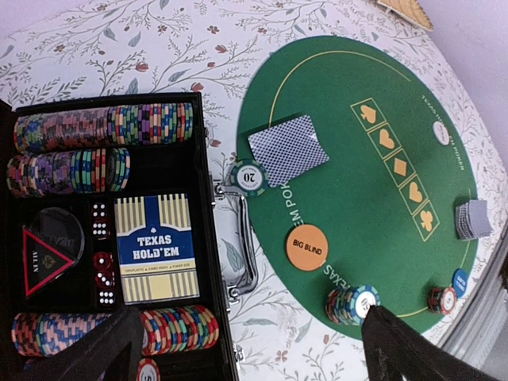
Relative to my fingertips, how far to the side is the black case at (202, 238)? (in m) Positive means right. -> -0.043
How far must the end effector move forward until its tips are level with the black case at (202, 238)? (in m) -> 0.122
